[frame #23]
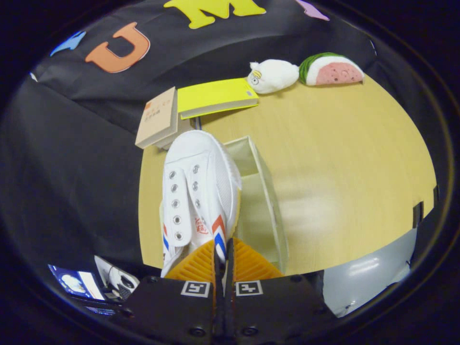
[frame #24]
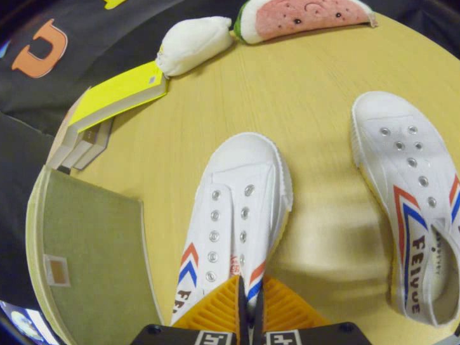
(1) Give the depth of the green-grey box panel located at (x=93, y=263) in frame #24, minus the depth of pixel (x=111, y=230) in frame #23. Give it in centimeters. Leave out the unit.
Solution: -47.0
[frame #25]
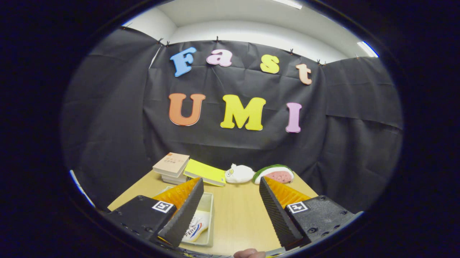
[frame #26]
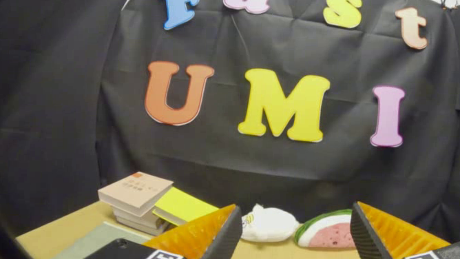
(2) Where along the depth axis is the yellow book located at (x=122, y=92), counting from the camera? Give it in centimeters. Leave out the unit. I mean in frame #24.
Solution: 40.0
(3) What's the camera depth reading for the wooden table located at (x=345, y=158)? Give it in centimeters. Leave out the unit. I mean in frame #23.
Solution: 31.3
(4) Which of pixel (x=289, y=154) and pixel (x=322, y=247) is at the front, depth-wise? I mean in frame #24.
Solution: pixel (x=322, y=247)
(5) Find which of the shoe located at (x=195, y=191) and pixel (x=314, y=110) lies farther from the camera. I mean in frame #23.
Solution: pixel (x=314, y=110)
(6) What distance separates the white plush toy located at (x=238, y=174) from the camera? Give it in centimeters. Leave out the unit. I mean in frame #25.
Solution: 67.3
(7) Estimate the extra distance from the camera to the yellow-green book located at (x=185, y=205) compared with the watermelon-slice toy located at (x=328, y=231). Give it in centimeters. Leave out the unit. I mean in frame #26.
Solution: 11.1
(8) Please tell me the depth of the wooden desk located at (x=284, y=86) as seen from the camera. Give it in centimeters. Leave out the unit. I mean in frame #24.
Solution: 26.7
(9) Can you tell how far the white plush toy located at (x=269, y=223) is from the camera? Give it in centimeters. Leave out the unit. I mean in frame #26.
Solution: 60.4
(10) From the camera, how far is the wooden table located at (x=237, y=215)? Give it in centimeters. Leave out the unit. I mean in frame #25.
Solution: 38.9
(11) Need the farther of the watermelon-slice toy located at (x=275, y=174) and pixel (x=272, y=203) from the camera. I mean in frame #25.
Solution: watermelon-slice toy located at (x=275, y=174)
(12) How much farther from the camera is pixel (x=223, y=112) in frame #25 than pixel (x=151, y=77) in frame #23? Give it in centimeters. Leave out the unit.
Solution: 38.5
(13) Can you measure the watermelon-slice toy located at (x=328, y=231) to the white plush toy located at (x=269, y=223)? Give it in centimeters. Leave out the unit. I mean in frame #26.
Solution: 18.2
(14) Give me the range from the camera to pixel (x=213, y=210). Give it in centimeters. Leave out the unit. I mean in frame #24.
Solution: 14.5
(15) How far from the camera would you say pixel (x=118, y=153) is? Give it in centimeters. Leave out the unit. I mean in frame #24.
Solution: 41.8
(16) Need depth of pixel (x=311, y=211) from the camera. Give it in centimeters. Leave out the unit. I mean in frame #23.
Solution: 31.1
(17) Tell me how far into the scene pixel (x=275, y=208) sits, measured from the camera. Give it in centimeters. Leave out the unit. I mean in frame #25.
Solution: 7.3
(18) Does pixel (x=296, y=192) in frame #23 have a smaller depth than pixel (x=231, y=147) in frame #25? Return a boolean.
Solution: true
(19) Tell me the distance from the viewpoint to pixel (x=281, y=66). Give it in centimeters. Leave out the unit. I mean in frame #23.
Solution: 36.7
